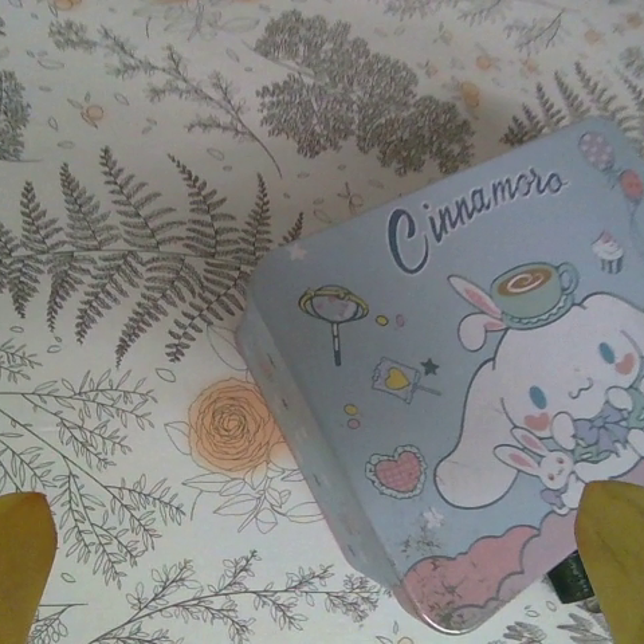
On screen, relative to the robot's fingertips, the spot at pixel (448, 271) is higher.
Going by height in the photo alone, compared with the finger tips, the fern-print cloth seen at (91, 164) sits higher.
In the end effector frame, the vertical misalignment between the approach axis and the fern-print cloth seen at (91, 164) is 0.03m up.
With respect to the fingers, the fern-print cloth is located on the left.
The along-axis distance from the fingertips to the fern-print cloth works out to 0.18m.
